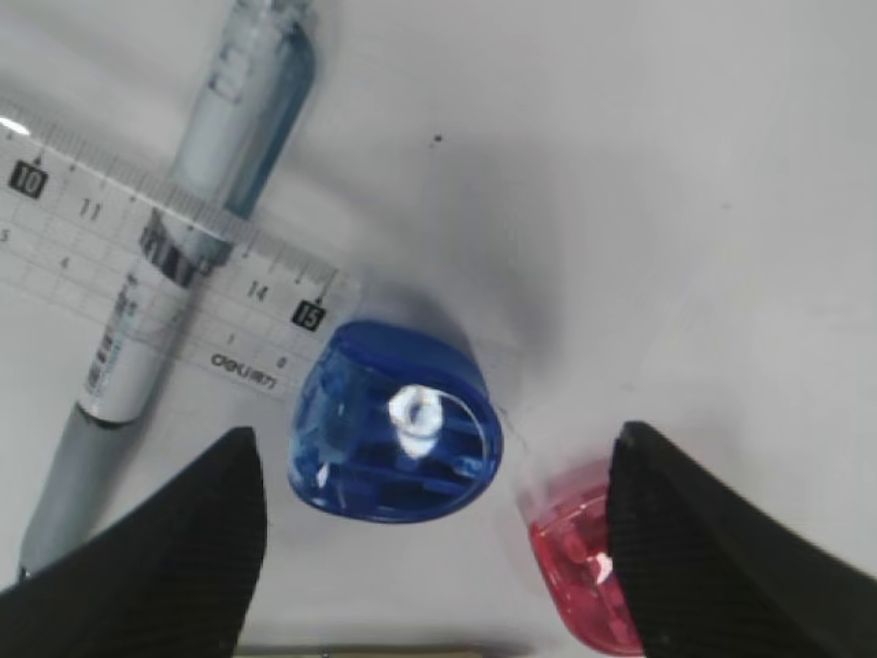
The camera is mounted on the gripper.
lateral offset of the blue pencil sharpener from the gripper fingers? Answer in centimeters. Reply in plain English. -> 0.7 cm left or so.
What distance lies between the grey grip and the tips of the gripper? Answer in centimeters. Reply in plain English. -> 6.7 cm.
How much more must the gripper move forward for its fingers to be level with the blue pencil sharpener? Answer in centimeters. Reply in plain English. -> 0.8 cm.
